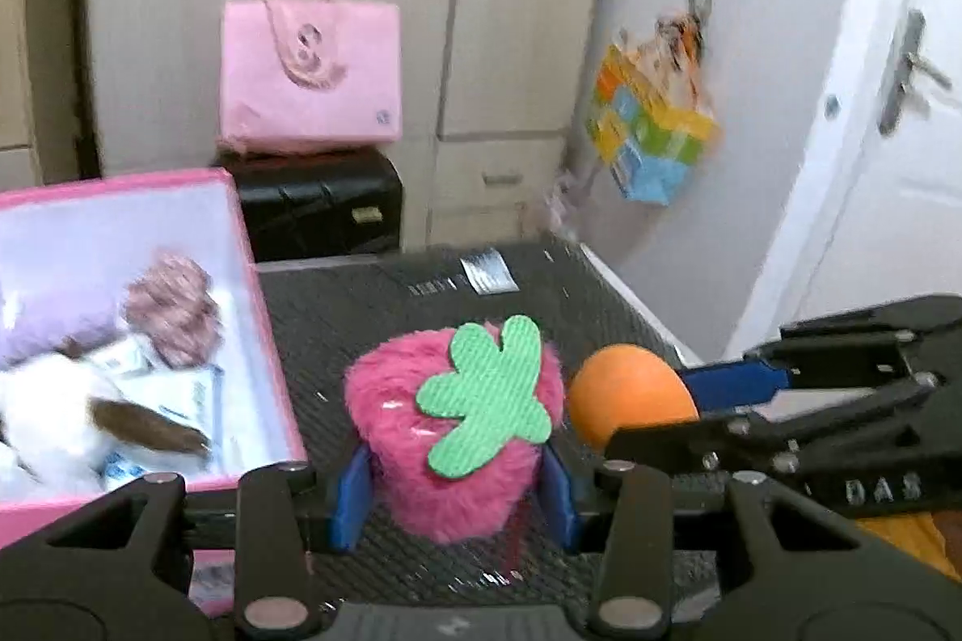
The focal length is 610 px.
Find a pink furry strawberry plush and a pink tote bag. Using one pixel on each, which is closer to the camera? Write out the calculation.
Pink furry strawberry plush: at (439, 508), depth ≈ 12.6 cm
Pink tote bag: at (309, 70), depth ≈ 95.8 cm
Comparison: 12.6 < 95.8
Answer: pink furry strawberry plush
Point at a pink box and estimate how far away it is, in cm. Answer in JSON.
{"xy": [17, 245], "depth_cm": 37.2}
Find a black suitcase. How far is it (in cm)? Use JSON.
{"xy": [322, 205], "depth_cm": 99.1}
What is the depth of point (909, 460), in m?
0.109
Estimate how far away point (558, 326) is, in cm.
49.6
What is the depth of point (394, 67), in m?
1.006
